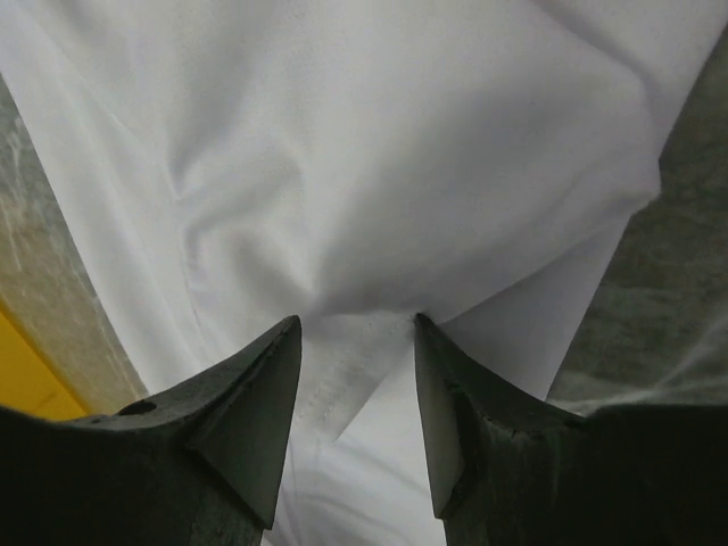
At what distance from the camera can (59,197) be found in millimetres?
204

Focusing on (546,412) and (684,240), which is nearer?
(546,412)

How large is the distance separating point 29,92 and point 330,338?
0.151m

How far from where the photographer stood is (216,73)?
0.125 meters

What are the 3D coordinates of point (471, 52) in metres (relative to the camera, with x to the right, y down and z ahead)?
(0.021, -0.047, 0.095)

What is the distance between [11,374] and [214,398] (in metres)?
0.472

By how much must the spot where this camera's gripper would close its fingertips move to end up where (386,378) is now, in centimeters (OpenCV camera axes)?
(1.0, 2.3, 2.3)

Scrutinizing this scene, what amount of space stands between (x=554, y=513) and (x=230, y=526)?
0.061m

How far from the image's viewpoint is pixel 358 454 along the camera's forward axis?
213mm

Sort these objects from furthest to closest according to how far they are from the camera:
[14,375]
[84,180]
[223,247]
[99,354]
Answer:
1. [14,375]
2. [99,354]
3. [84,180]
4. [223,247]

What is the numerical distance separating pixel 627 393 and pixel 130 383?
0.349 meters

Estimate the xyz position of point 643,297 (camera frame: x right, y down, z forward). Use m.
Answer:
(0.066, 0.006, 0.108)

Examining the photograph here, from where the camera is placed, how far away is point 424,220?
0.123 m

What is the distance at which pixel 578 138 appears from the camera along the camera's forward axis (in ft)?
0.315

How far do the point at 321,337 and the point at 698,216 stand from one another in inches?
4.88

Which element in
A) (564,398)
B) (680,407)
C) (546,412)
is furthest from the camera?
(564,398)

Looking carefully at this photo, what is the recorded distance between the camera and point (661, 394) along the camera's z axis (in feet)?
0.397

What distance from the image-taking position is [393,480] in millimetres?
217

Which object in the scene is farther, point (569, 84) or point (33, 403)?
point (33, 403)

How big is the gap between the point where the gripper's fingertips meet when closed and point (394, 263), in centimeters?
2.8

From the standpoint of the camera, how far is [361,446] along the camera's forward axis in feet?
0.682

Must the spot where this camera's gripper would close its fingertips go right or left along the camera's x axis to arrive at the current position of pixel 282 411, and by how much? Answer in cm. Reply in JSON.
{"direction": "left", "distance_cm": 1.9}

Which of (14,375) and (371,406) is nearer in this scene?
(371,406)

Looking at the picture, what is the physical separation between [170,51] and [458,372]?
11.8 cm

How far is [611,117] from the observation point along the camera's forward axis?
0.299 ft

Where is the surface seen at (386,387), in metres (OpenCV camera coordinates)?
(0.005, 0.046, 0.175)

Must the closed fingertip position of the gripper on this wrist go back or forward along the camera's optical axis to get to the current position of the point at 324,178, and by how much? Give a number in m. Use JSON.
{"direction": "back", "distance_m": 0.019}
